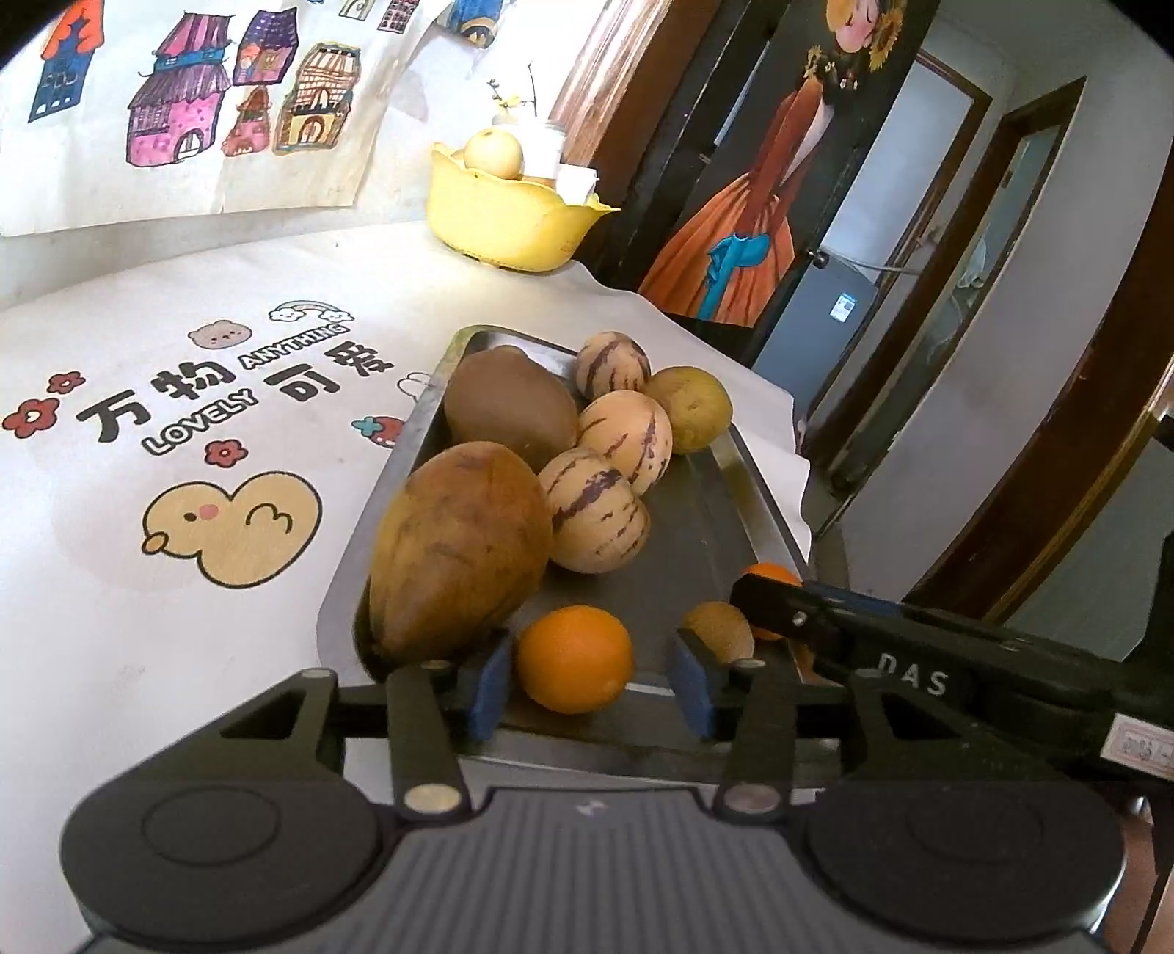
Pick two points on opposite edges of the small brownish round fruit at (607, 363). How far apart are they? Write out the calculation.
Real span ~ 4.5 cm
Edges: (575, 371), (646, 355)
Span in pixels = sqrt((646 - 575)**2 + (371 - 355)**2) = 73 px
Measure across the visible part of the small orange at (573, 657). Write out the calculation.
Real span ~ 3.0 cm
Edges: (561, 609), (587, 712)
Span in pixels = sqrt((587 - 561)**2 + (712 - 609)**2) = 106 px
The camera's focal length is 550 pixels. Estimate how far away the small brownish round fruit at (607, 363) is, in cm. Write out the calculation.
Depth = focal length * real span / span in pixels = 550 * 4.5 / 73 = 33.9 cm
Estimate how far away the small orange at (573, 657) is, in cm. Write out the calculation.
Depth = focal length * real span / span in pixels = 550 * 3.0 / 106 = 15.6 cm
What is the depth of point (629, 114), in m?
0.566
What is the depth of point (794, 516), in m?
0.345
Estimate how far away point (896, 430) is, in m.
1.557
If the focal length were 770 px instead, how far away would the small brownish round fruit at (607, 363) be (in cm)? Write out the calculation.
Depth = focal length * real span / span in pixels = 770 * 4.5 / 73 = 47.5 cm
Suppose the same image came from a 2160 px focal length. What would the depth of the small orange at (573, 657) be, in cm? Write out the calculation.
Depth = focal length * real span / span in pixels = 2160 * 3.0 / 106 = 61.1 cm
